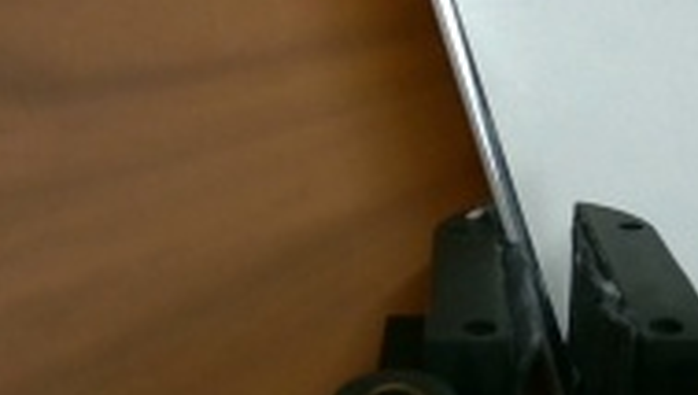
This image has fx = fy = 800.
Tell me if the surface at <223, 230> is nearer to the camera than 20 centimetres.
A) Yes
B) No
A) Yes
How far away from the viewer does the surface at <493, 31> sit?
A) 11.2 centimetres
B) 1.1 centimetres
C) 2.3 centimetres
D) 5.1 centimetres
A) 11.2 centimetres
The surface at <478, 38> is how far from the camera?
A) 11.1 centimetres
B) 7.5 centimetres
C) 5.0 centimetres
A) 11.1 centimetres
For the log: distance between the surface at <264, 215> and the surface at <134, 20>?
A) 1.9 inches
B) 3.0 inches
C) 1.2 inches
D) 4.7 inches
C) 1.2 inches
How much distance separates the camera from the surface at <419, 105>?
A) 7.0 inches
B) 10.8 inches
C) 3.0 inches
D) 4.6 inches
D) 4.6 inches
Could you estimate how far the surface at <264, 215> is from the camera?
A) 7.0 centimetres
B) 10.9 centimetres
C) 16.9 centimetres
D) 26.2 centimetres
B) 10.9 centimetres
